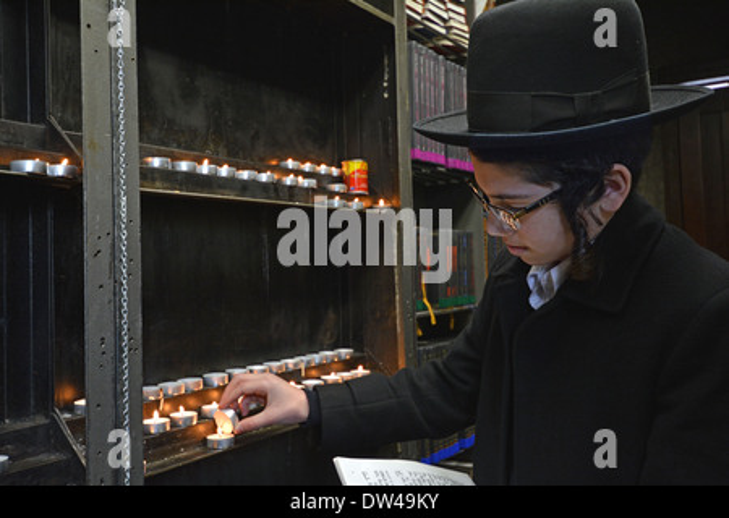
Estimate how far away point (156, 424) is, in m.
1.41
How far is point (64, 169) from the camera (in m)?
1.15
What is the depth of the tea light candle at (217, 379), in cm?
169.2
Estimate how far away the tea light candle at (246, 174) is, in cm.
164.0
